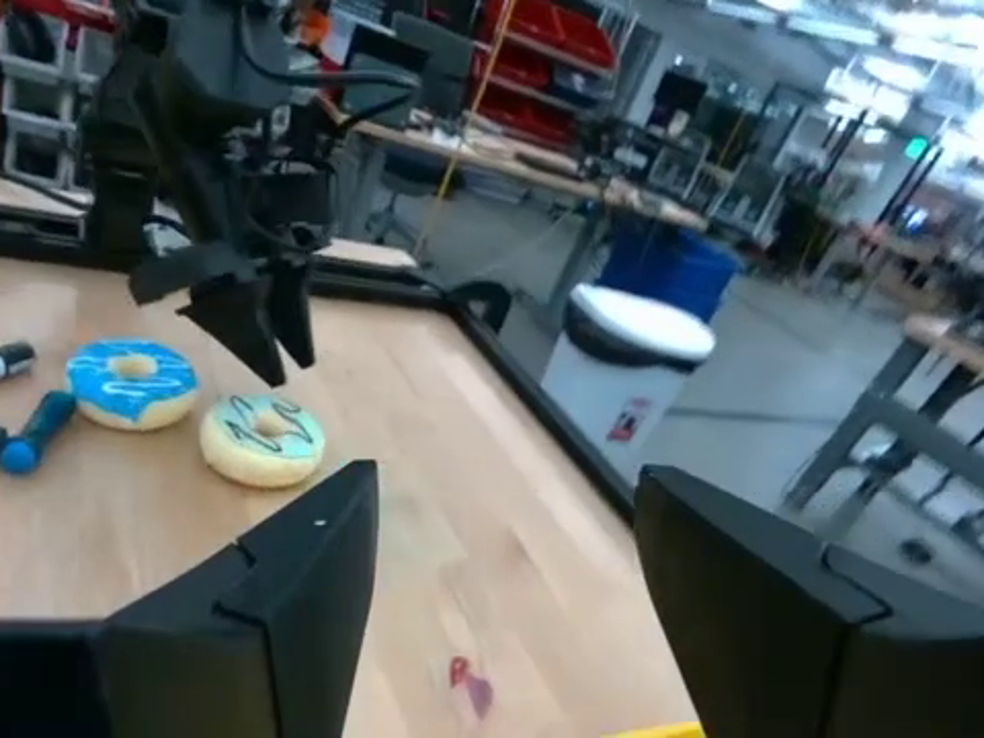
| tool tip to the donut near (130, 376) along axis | 31.7 cm. |
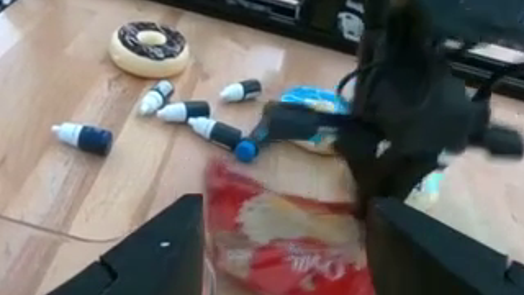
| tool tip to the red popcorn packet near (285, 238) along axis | 23.6 cm. |
